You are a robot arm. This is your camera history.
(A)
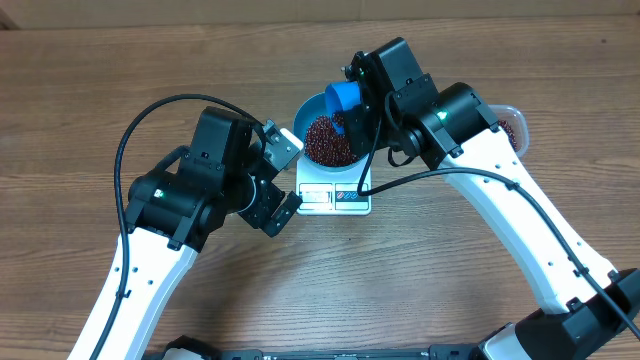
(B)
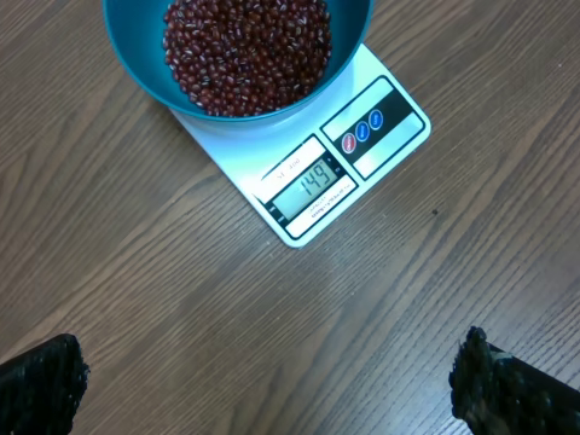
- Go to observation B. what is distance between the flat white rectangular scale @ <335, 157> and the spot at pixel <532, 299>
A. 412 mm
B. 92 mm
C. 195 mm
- C
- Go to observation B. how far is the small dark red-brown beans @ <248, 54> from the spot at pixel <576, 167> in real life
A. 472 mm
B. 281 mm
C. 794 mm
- B
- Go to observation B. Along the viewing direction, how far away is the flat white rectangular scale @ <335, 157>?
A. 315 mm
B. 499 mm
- A
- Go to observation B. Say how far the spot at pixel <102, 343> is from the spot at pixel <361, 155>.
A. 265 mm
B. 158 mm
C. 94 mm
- A
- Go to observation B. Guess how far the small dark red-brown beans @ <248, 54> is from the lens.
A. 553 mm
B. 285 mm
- B
